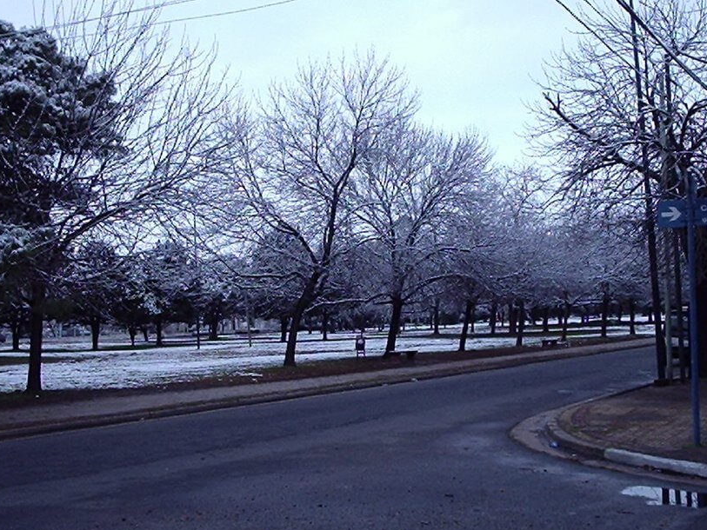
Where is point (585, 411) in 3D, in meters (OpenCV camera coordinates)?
(4.12, 2.60, 15.66)

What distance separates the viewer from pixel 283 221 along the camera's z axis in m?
29.2

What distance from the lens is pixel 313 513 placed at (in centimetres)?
843

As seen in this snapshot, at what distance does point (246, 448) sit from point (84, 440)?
3081mm

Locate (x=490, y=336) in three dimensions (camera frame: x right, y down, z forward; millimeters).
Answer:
(10114, 5280, 64965)

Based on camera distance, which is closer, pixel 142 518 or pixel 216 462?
pixel 142 518

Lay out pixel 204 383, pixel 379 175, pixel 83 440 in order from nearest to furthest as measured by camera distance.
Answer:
pixel 83 440
pixel 204 383
pixel 379 175

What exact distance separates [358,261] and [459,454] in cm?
1924

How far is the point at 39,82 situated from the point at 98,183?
99.4 inches

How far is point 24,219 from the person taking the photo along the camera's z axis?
18.7 metres

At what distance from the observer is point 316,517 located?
8.27 m

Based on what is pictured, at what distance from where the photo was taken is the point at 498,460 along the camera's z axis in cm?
1155

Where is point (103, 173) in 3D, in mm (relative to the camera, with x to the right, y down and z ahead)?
(-5337, -1956, 18911)

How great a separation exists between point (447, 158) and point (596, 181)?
14.2 meters

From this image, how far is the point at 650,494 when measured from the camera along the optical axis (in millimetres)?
9132

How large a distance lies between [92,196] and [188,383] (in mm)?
6552

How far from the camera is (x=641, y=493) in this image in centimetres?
917

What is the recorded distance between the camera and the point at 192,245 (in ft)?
68.6

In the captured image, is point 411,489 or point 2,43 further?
point 2,43

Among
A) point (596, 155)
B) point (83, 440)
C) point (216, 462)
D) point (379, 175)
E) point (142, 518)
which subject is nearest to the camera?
point (142, 518)

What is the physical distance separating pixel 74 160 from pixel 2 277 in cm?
351

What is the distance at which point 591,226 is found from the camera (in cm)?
2133

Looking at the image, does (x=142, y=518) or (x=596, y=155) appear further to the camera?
(x=596, y=155)
